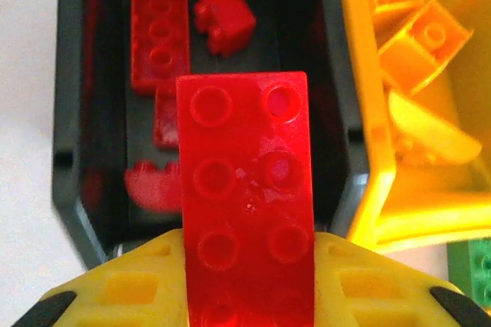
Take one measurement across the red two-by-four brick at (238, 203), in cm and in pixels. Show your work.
True span ~ 3.0 cm
Opposite edges: (183, 206), (311, 200)
Apparent span = sqrt((311 - 183)**2 + (206 - 200)**2) = 128 px
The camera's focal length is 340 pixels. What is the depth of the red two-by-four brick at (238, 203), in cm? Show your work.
Depth = focal length * true span / apparent span = 340 * 3.0 / 128 = 8.0 cm
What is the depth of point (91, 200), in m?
0.133
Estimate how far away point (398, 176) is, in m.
0.218
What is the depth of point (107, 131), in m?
0.161
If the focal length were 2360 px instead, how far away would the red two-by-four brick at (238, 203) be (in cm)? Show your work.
Depth = focal length * true span / apparent span = 2360 * 3.0 / 128 = 55.3 cm
